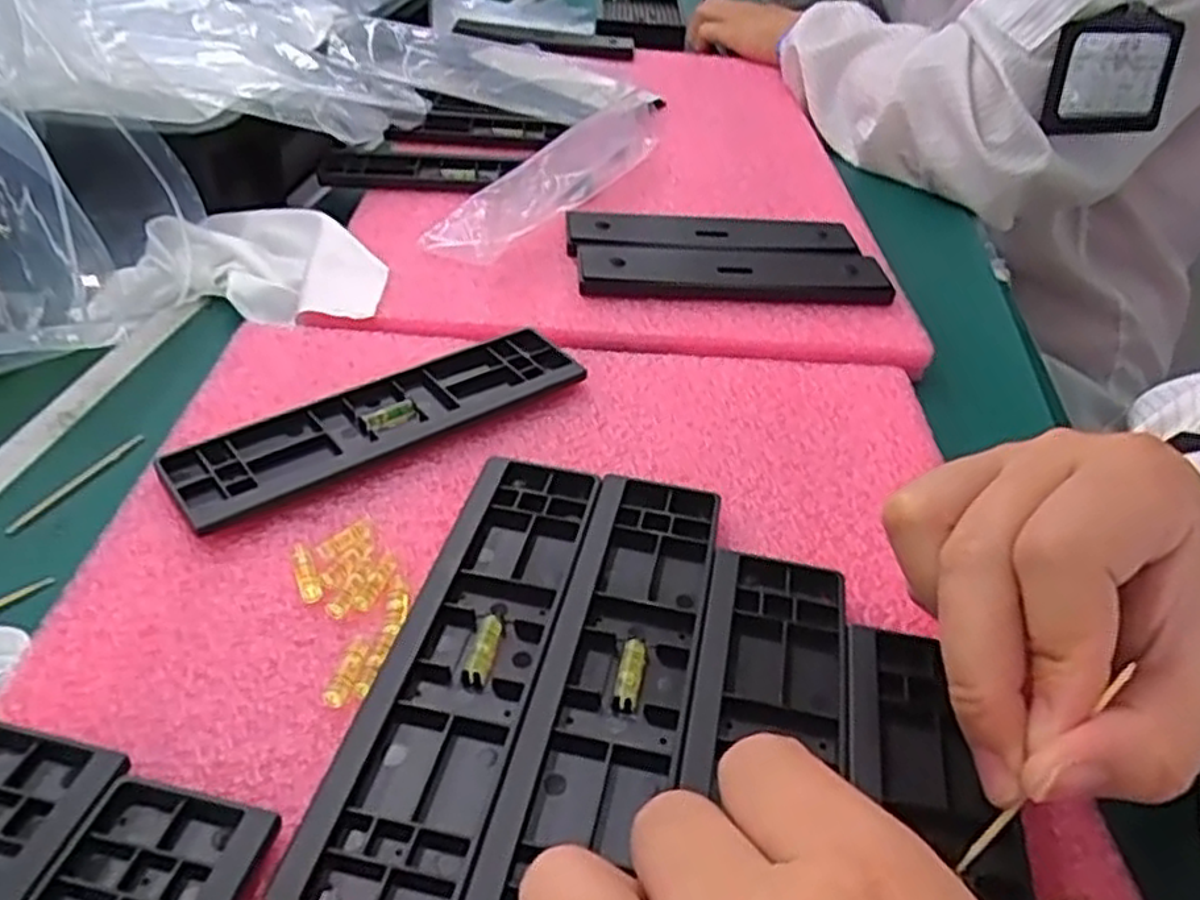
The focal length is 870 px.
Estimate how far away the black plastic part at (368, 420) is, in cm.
33.4
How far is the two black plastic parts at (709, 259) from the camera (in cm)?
45.8
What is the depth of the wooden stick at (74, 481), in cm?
32.7
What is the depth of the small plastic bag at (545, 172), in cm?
52.7
